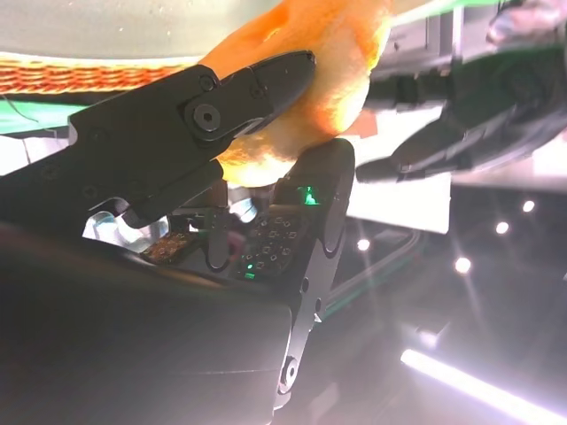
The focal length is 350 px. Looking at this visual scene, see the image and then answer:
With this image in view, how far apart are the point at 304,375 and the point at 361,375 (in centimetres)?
46.1

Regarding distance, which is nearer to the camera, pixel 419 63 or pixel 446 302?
pixel 419 63

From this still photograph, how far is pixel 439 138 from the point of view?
0.219m

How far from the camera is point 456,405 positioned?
2390 mm

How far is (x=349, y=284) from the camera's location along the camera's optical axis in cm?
351.1

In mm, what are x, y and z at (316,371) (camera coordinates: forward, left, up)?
(2840, -246, -1324)

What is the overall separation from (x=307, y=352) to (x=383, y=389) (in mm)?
703

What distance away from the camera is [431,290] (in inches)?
134.48

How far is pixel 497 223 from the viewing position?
4.103 meters

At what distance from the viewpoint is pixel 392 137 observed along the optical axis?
2223mm

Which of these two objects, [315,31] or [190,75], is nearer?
[190,75]

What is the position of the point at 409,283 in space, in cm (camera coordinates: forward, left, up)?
(355.7, -126.9, -74.8)

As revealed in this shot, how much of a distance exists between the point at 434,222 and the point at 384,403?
140.0cm

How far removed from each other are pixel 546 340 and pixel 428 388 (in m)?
1.062

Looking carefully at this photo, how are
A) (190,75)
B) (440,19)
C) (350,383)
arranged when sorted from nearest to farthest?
(190,75) → (440,19) → (350,383)

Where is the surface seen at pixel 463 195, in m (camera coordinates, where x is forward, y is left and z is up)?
(4.616, -2.378, 0.219)

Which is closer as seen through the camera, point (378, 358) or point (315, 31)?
point (315, 31)

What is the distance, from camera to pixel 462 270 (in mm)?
3540

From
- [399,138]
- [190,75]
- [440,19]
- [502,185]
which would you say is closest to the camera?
[190,75]

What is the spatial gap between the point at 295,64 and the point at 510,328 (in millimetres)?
3494

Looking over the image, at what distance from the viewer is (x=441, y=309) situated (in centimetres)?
318.7

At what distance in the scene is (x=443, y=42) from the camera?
1617mm

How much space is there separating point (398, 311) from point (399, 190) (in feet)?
4.895
